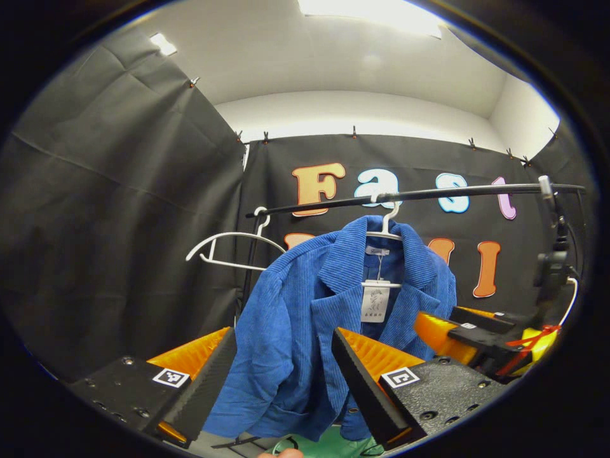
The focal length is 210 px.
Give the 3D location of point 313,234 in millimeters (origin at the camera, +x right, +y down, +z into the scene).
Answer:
(37, 26, 871)

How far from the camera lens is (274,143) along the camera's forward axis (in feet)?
3.408

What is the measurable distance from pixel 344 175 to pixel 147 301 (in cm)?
95.7

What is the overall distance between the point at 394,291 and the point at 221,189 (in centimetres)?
82.8

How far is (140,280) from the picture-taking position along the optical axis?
0.424 metres

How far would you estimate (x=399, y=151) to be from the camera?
0.871 metres

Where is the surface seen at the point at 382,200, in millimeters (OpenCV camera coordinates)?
(138, -56, 337)

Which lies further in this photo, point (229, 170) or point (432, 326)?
point (229, 170)

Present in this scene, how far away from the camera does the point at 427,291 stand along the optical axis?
0.927 feet

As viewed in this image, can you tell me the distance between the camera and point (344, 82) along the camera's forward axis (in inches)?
56.21

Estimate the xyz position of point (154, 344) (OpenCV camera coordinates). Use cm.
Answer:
(-47.6, 42.7, 41.4)

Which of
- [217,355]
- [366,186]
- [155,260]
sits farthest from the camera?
[366,186]

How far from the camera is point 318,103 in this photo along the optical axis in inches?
60.09

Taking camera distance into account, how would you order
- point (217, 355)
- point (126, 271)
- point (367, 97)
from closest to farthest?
1. point (217, 355)
2. point (126, 271)
3. point (367, 97)

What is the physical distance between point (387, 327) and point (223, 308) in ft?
2.472

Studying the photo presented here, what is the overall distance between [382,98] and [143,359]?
256.5cm

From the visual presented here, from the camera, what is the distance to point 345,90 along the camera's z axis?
1.547 metres

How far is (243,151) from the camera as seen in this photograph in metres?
1.042

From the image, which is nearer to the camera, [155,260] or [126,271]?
[126,271]

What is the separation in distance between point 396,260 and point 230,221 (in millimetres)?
786

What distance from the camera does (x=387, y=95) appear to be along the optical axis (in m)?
1.502

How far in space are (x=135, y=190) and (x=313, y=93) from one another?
1868 mm

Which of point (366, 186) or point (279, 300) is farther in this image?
point (366, 186)
